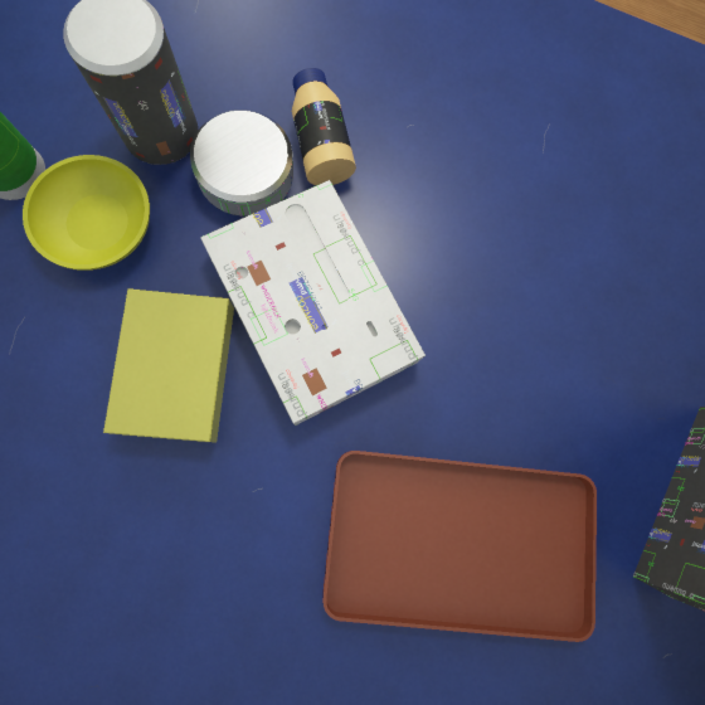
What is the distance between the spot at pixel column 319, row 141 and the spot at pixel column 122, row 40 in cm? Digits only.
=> 15.6
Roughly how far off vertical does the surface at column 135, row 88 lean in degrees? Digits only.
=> 0
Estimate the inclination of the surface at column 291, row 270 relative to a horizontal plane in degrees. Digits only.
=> 0
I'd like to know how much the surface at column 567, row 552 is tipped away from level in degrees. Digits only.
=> 0
